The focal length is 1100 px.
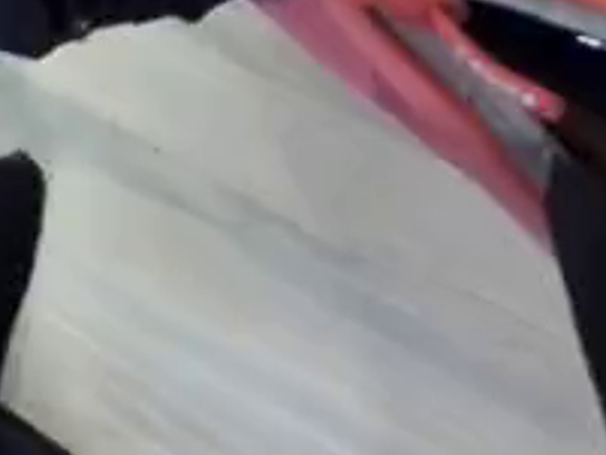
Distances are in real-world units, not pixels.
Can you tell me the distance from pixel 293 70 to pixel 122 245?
0.111 meters

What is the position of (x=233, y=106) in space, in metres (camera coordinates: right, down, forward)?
(-0.025, -0.044, 0.396)

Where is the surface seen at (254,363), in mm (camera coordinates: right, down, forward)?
(-18, 50, 421)

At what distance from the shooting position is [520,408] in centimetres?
36.8

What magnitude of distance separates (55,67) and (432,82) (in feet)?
0.739

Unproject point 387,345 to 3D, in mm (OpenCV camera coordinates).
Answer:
(29, 40, 388)

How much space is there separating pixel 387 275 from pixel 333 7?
0.138 m

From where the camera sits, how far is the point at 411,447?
1.293ft

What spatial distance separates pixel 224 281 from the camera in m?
0.419

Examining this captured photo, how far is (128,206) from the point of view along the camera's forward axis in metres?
0.434

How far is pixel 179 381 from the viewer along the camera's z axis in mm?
443

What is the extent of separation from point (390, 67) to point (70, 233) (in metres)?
0.230

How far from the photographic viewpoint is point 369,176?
1.228 feet

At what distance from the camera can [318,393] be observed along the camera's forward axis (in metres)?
0.409

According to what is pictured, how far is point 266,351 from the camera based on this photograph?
41.7 cm

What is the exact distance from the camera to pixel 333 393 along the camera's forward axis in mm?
406

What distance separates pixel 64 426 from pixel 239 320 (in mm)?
114
